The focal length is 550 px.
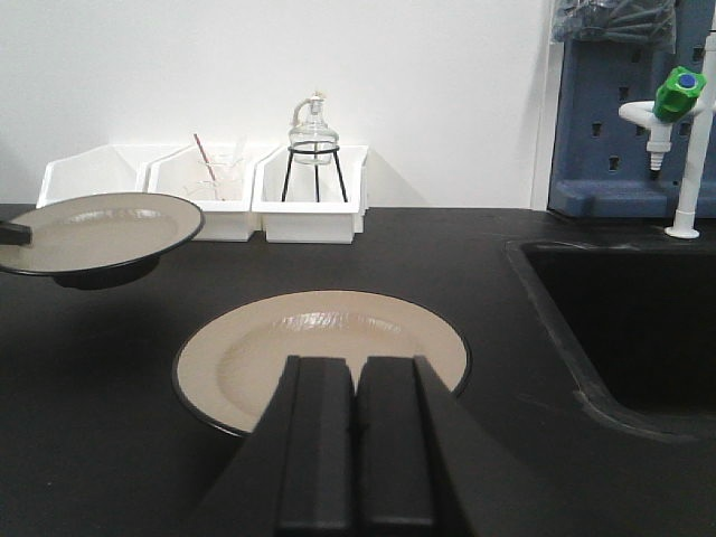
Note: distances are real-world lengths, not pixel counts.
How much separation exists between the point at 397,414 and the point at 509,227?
81.5cm

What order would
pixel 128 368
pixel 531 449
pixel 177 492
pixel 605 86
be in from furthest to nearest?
pixel 605 86 → pixel 128 368 → pixel 531 449 → pixel 177 492

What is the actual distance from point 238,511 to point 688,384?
826mm

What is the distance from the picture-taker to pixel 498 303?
61.4 centimetres

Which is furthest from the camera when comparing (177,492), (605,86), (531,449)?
(605,86)

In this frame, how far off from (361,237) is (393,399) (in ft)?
2.420

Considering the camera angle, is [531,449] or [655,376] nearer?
[531,449]

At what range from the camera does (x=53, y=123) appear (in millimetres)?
1006

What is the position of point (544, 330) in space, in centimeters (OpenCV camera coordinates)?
(18.6, 7.9, 55.3)

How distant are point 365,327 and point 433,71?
1.915 feet

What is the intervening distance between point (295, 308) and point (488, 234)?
0.434 meters

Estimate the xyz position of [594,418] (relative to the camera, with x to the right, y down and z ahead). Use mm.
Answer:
(179, 127, 420)

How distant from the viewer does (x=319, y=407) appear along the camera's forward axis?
0.320 ft

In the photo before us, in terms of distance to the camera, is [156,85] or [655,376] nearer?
[655,376]

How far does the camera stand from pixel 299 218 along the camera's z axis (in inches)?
31.46

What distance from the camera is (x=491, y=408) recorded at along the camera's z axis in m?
0.435

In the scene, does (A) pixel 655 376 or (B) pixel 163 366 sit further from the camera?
(A) pixel 655 376

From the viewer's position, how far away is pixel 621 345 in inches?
28.67

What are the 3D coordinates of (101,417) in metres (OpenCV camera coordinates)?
(-0.197, 0.128, 0.430)

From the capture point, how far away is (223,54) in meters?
0.940

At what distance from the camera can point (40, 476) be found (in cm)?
37.1

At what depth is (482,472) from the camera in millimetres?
77

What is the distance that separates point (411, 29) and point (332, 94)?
0.542 ft
